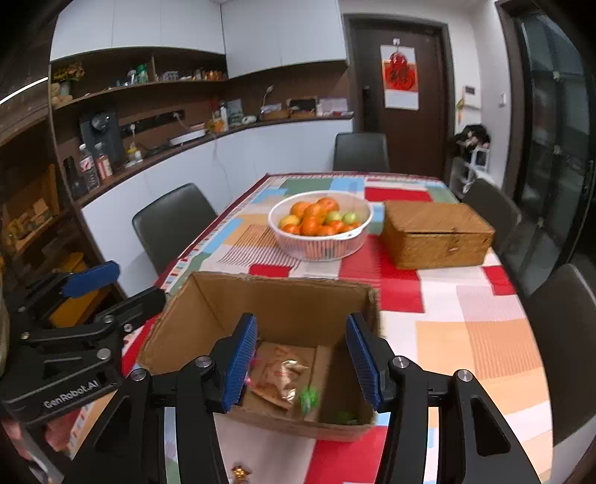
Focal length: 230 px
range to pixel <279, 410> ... 25.8 cm.
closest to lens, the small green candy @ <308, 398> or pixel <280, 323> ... The small green candy @ <308, 398>.
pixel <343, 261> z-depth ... 50.8 cm.
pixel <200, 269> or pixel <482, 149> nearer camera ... Pixel <200, 269>.
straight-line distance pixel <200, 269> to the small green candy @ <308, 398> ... 40.6 cm.
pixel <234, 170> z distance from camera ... 166.1 cm.
